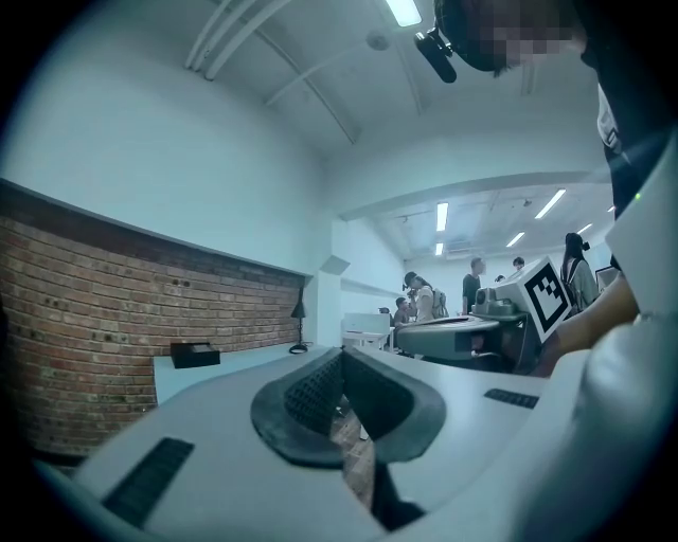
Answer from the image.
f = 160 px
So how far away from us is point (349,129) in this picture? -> Point (349,129) sits about 1652 mm away.
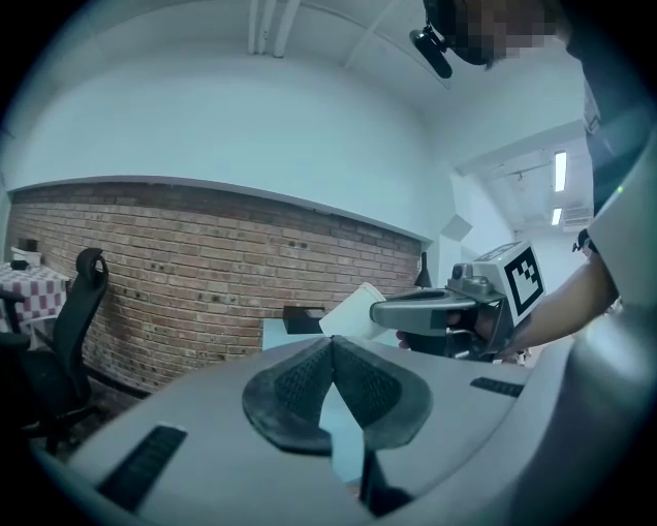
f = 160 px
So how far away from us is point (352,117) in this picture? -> Point (352,117) sits about 910 mm away.
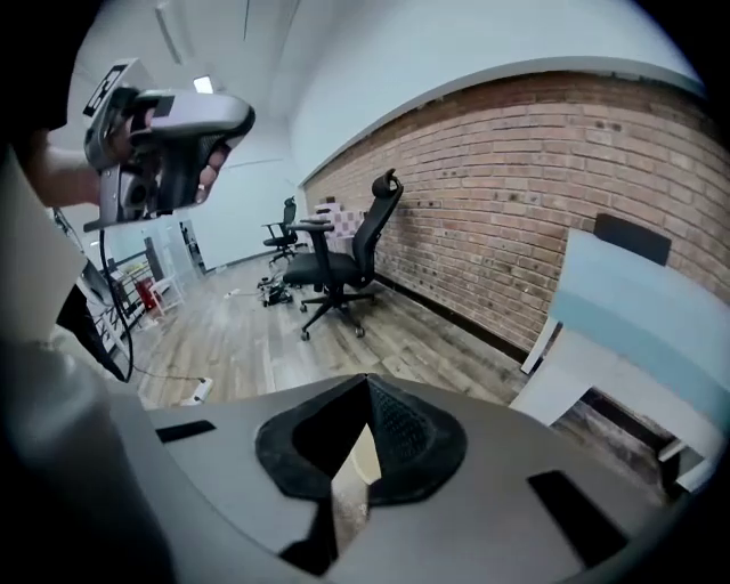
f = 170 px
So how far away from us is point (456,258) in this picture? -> Point (456,258) sits about 990 mm away.
